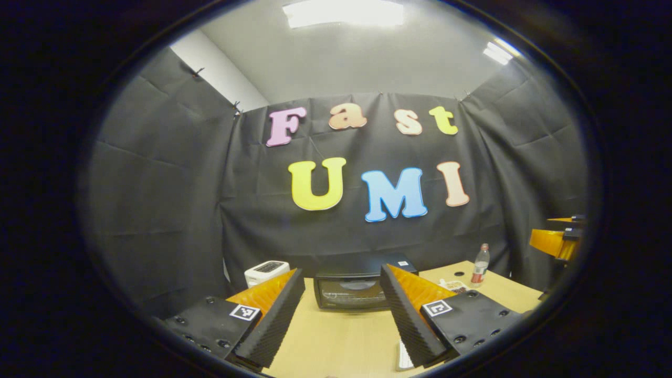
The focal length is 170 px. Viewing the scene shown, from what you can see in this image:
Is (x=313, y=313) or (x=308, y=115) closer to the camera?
(x=313, y=313)

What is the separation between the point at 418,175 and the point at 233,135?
4.780 feet

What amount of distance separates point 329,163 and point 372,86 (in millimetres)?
2299

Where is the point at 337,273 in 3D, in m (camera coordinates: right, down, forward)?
(0.005, 0.332, 0.540)

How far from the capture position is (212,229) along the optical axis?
834mm

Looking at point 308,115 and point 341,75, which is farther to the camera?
point 341,75

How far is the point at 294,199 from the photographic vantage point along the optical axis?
98.3 cm

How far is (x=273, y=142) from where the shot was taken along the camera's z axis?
114.1 centimetres

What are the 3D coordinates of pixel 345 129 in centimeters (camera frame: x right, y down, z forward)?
(6.9, -49.1, 109.9)

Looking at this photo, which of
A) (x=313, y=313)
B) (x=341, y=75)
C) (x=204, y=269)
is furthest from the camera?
(x=341, y=75)

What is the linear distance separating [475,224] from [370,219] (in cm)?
72.2

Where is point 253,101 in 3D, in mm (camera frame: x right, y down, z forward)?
(-1394, -1742, 2220)

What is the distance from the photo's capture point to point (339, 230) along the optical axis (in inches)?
36.51

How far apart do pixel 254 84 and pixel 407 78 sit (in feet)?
8.740

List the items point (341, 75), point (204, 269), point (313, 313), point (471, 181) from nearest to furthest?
point (313, 313), point (204, 269), point (471, 181), point (341, 75)

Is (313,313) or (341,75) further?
(341,75)

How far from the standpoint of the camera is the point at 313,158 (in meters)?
1.057

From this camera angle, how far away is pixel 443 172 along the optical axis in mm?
941

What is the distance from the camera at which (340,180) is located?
99.0cm

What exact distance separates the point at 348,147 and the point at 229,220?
38.52 inches

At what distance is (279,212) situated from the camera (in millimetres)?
969

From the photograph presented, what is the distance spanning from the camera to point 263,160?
109.4 centimetres

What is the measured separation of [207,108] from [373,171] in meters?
1.424
